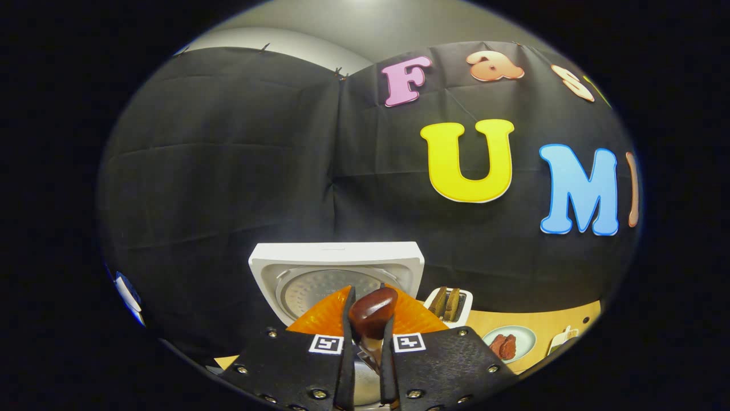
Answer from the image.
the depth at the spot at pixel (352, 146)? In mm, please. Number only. 833
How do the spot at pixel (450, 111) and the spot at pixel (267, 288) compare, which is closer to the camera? spot at pixel (267, 288)
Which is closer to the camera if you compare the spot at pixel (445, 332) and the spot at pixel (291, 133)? spot at pixel (445, 332)
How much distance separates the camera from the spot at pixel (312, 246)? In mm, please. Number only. 227
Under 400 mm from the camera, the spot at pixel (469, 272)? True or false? False.
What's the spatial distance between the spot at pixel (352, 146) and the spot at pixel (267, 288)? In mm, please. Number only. 787
